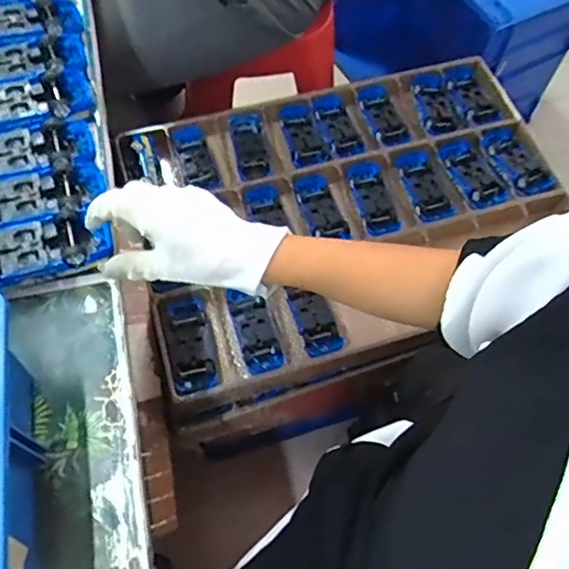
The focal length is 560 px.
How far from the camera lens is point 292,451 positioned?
116.8 cm

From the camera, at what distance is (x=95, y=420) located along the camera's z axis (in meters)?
0.469

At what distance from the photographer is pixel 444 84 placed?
1.019 m

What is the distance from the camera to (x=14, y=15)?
2.038 ft

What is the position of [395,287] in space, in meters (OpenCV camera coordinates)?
(0.098, 0.003, 0.492)

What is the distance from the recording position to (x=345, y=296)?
0.509m

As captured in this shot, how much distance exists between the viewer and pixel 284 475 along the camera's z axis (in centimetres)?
115.5

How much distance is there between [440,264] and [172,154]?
1.852 ft

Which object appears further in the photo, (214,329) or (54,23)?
(214,329)

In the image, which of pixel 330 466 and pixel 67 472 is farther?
pixel 330 466

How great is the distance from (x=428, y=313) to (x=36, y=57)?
1.602 feet

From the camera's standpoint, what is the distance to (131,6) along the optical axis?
85.8 centimetres

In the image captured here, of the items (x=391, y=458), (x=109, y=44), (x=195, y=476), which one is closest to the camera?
(x=391, y=458)

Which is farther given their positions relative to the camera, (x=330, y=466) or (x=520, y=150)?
(x=520, y=150)

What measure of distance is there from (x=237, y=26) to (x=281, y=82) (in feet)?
0.785

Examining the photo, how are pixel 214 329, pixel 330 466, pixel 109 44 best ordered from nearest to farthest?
pixel 330 466 < pixel 214 329 < pixel 109 44

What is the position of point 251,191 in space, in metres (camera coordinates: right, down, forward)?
(-0.052, -0.146, 0.874)

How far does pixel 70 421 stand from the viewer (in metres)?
0.466

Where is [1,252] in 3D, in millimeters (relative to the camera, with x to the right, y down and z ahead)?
(-247, -28, 489)

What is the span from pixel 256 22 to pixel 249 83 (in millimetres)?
209

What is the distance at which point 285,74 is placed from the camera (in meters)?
1.136

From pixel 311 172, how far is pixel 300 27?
320 mm

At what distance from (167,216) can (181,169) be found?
1.472 feet
